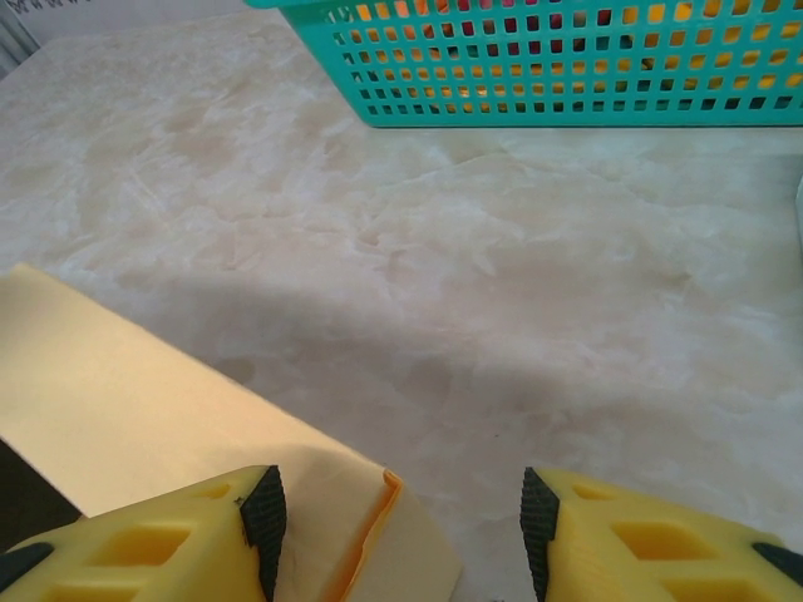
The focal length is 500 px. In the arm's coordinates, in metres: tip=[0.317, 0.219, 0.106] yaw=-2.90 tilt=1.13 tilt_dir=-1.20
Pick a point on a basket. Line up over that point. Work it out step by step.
Basket: at (414, 63)
Going straight down, the gripper lands at: (406, 494)
Error right in the picture ≈ -0.002 m
Error up in the picture ≈ 0.246 m
Picture right, in the arm's axes = (cos(yaw), sin(yaw)) = (cos(-2.90), sin(-2.90)) = (-0.971, -0.239)
Picture up, in the arm's axes = (-sin(yaw), cos(yaw)) = (0.239, -0.971)
Move = error right · picture right + error up · picture up = -0.002 · (-0.971, -0.239) + 0.246 · (0.239, -0.971) = (0.061, -0.238) m
Target = tip + move = (0.317, 0.219) + (0.061, -0.238) = (0.378, -0.019) m
Distance to move = √(0.061² + (-0.238)²) = 0.246 m
Already lined up (within 0.02 m)? 0.246 ≥ 0.02, so no
